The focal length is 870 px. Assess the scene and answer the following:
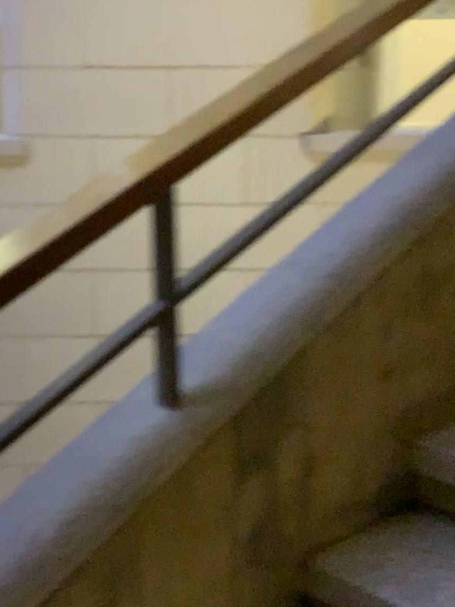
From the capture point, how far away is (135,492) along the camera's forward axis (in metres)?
1.41

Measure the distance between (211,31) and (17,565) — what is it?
4.01 m

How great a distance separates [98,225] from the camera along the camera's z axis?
1.34 meters

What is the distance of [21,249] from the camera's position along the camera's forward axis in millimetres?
1253

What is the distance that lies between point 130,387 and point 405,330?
58 cm

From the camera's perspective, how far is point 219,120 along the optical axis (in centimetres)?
146

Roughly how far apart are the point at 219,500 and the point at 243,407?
0.16 meters

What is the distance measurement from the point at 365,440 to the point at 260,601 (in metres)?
0.38

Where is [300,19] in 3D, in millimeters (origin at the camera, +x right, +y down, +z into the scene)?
(418, -1621, 4889)

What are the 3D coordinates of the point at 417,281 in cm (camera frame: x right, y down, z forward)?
(39, -5, 183)

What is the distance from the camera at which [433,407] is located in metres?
1.93

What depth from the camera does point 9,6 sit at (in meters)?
4.77

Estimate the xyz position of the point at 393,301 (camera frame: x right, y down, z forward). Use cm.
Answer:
(33, 0, 178)

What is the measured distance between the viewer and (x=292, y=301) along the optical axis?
1748 millimetres

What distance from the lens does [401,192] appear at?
1.99 meters

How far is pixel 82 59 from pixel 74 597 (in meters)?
4.02

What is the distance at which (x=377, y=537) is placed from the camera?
1761 millimetres
